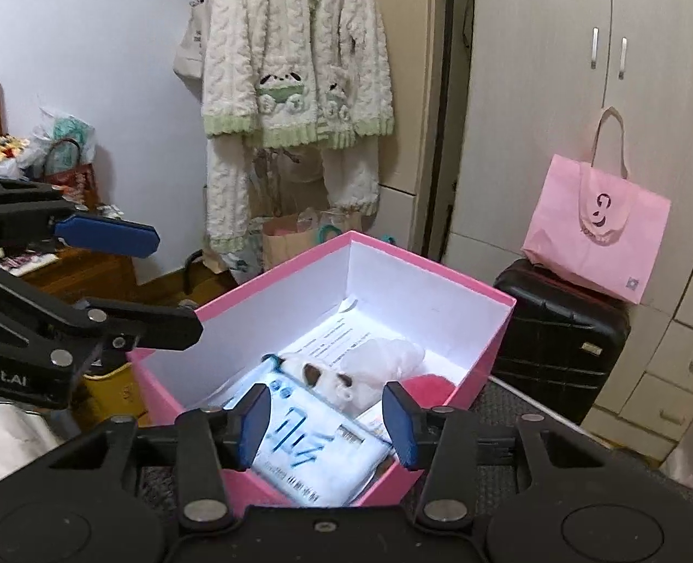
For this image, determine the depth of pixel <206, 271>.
Approx. 66.7 in
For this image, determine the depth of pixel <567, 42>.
Approx. 29.2 in
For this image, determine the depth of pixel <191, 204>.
Approx. 61.5 in
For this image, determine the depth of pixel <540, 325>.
Approx. 33.4 in
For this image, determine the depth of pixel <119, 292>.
Approx. 42.5 in
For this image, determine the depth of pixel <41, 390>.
Approx. 3.4 in
